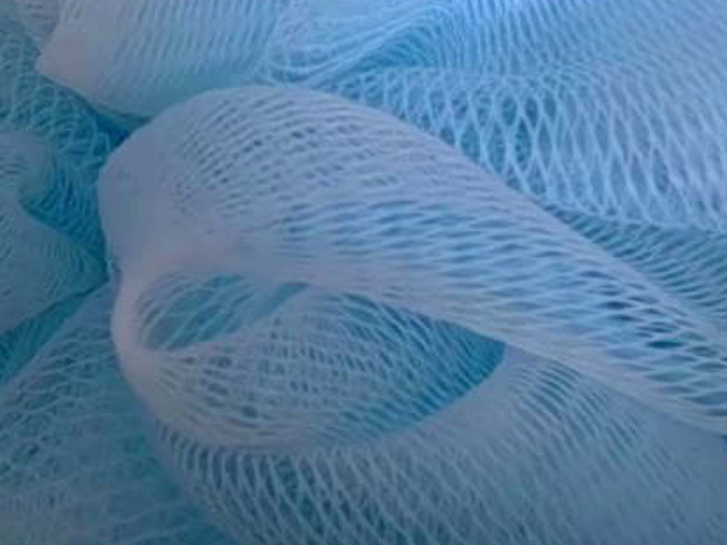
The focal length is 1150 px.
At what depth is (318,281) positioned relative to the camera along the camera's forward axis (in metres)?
0.076

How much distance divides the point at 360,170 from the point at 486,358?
15 mm

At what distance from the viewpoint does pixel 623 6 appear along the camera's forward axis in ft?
0.273

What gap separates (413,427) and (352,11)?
0.029 meters

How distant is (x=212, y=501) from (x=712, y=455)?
0.033m

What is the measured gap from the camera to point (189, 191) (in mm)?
78

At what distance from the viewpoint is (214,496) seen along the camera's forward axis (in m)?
0.077

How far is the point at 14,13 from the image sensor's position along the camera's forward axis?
0.095 meters

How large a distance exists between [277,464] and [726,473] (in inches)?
1.17

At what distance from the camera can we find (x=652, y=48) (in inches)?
3.23

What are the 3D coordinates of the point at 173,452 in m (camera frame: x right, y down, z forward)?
(-0.013, 0.012, 0.078)

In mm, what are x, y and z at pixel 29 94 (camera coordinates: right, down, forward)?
(-29, -15, 94)

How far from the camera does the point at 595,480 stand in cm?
7.9

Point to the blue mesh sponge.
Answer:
[341, 242]

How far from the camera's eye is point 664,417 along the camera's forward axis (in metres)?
0.081
